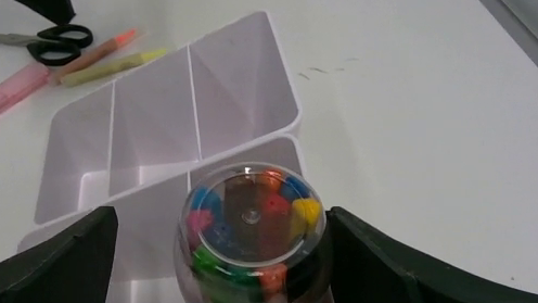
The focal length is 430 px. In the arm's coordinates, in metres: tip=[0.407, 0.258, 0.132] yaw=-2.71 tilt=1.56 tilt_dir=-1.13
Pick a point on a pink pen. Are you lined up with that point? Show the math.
Pink pen: pixel (16, 88)
Spot straight below the gripper: (217, 221)
Error right in the image ≈ -0.193 m
Error up in the image ≈ 0.226 m
Image right, in the arm's axes = (cos(yaw), sin(yaw)) = (cos(-2.71), sin(-2.71)) = (-0.908, -0.418)
Image up, in the arm's axes = (-sin(yaw), cos(yaw)) = (0.418, -0.908)
Move = error right × image right + error up × image up = -0.193 × (-0.908, -0.418) + 0.226 × (0.418, -0.908) = (0.270, -0.125) m
Target = tip + move = (0.407, 0.258) + (0.270, -0.125) = (0.677, 0.133) m
Distance to move = √(0.270² + (-0.125)²) = 0.298 m
Lined up (within 0.02 m)? 0.298 ≥ 0.02, so no
